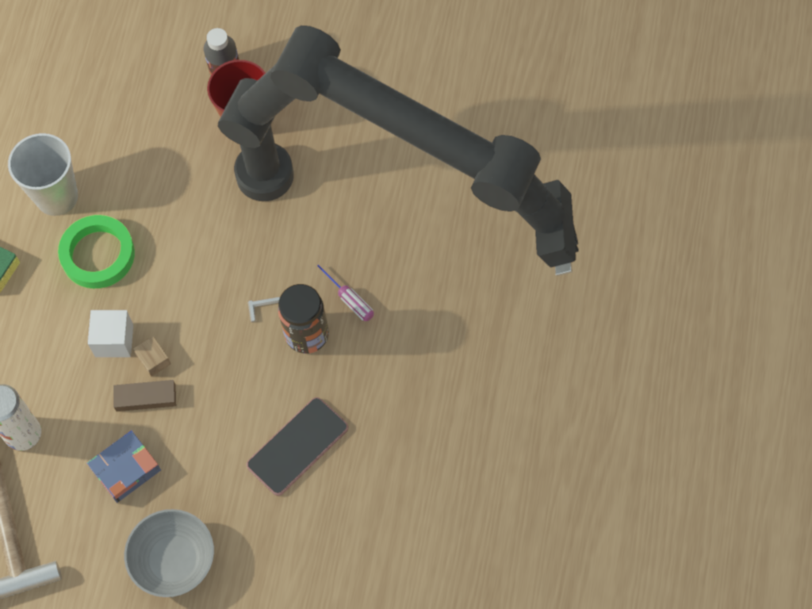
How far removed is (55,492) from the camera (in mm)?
2407

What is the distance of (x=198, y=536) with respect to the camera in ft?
7.743

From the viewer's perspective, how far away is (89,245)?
100.61 inches

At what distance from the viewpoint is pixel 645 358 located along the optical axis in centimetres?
245.2

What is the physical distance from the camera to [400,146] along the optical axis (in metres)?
2.601

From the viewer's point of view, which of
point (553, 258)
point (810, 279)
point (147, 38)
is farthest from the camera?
point (147, 38)

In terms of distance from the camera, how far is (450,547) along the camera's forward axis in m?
2.355

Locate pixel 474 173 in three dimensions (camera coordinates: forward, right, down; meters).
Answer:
(2.158, 0.086, -0.164)

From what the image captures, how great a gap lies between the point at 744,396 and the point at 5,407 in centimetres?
101.8

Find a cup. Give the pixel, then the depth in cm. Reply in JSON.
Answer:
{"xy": [44, 170], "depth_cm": 257.1}

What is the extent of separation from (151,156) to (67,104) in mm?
164

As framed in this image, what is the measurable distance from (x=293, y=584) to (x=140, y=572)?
0.679 ft

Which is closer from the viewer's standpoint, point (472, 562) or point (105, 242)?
point (472, 562)

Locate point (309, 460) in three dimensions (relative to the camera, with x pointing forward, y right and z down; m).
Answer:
(2.403, -0.134, 0.217)

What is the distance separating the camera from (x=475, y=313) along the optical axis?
2489 mm

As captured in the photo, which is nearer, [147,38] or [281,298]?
[281,298]

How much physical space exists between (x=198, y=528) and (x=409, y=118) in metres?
0.640

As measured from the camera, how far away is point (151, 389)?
2442 mm
